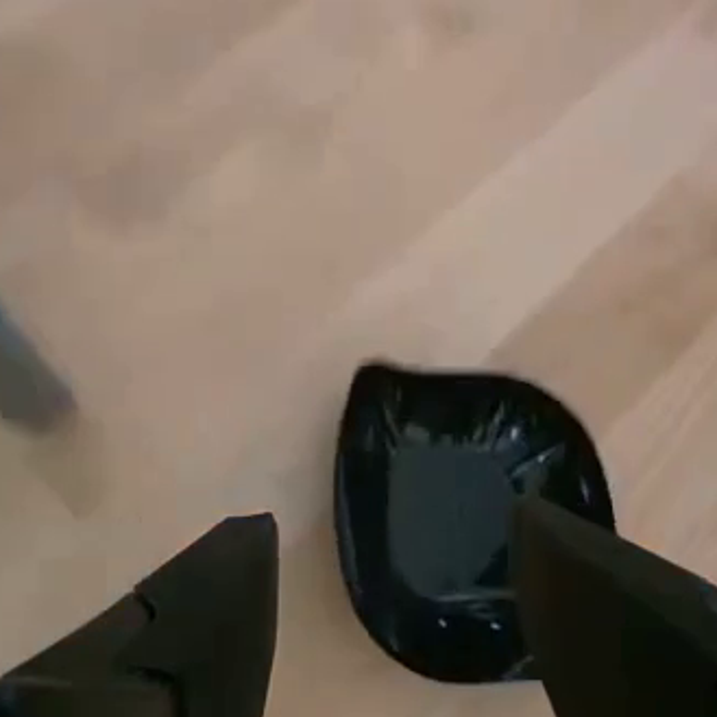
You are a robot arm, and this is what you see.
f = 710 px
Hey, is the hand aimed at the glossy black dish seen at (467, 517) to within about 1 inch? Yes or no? no
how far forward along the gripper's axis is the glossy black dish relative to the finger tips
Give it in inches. 3.4 inches
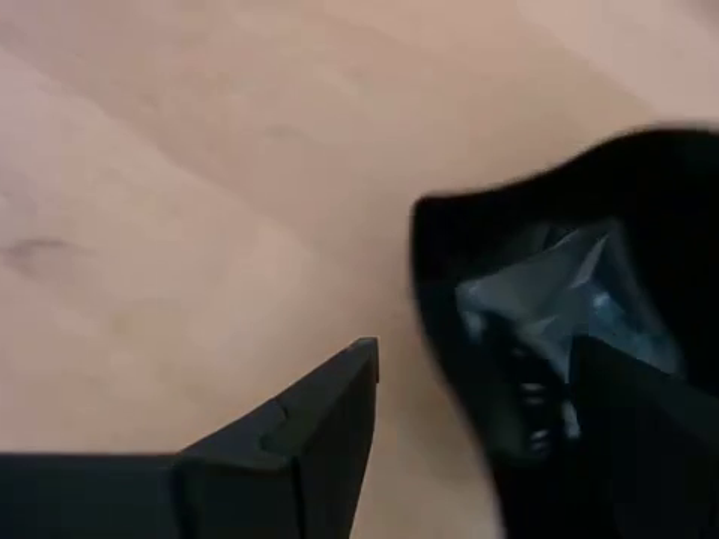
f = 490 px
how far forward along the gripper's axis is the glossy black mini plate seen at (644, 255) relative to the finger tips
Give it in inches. 0.6 inches
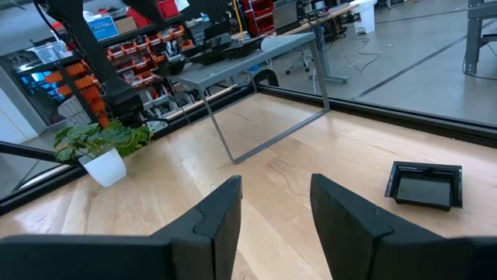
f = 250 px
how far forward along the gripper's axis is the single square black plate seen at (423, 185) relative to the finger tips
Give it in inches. 5.4 inches
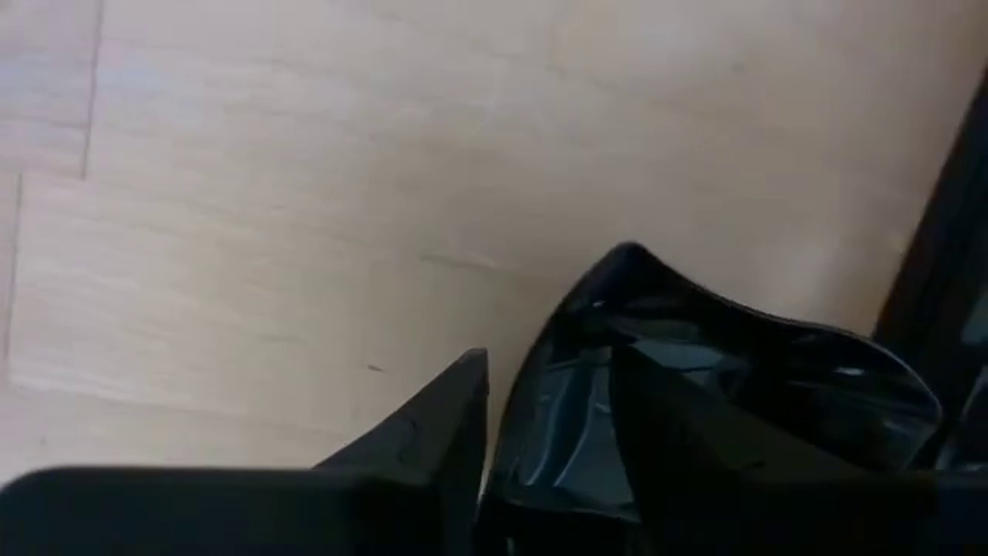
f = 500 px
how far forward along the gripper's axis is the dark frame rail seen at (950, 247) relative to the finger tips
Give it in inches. 0.8 inches
